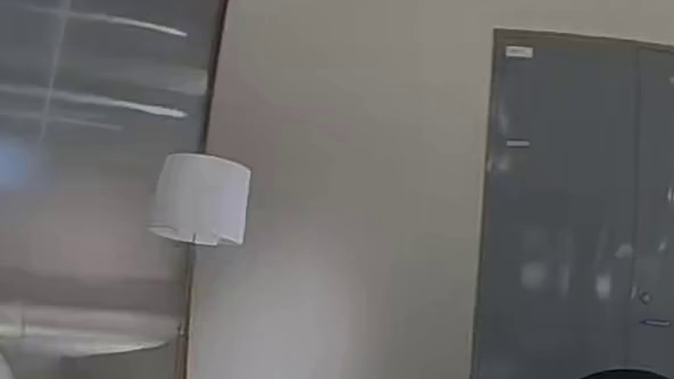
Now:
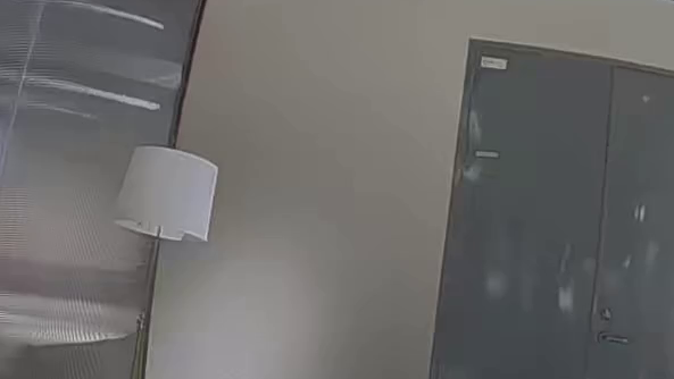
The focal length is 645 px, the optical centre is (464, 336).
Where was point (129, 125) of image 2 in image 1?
[157, 134]
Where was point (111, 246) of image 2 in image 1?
[146, 255]
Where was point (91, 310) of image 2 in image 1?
[129, 319]
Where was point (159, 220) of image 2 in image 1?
[194, 227]
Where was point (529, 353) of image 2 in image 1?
[569, 341]
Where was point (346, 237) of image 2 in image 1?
[381, 234]
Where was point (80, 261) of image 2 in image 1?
[116, 271]
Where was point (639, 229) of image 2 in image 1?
out of view
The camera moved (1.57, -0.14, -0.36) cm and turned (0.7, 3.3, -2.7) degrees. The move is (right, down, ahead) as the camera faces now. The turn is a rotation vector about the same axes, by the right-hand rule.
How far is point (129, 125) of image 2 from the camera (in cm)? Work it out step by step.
Match in image 1: (157, 134)
Lens distortion: too large to triangulate
Estimated depth ≈ 243.0 cm
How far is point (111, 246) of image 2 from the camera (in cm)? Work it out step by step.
Match in image 1: (146, 255)
Lens distortion: too large to triangulate
Estimated depth ≈ 244.2 cm
